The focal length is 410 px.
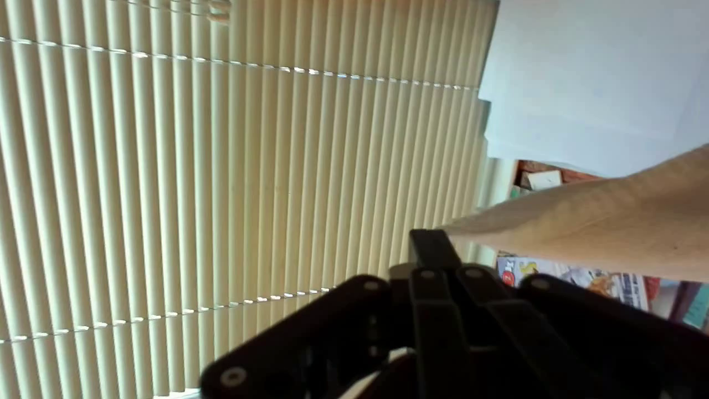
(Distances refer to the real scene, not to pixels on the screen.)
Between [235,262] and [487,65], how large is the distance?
0.457 m

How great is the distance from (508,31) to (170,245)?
0.532 metres

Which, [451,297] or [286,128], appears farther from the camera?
[286,128]

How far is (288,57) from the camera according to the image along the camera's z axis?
1.610ft

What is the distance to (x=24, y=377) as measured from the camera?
47.4 cm

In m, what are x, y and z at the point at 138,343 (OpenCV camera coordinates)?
(-0.282, 0.182, 0.524)

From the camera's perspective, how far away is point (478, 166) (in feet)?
2.199

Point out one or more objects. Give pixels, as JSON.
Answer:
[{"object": "towel", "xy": [609, 221]}]

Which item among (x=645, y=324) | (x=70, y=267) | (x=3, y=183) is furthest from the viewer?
(x=70, y=267)

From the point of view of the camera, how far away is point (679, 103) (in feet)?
1.276

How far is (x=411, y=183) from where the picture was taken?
2.049 ft

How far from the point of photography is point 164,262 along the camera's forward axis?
0.505 meters

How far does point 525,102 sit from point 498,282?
1.595 ft

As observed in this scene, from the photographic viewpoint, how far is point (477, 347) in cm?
9.9

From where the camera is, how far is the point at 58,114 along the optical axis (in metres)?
0.411

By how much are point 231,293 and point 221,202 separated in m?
0.135

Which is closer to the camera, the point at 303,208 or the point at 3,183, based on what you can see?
the point at 3,183

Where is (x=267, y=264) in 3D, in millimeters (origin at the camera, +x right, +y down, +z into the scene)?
(-126, 86, 568)
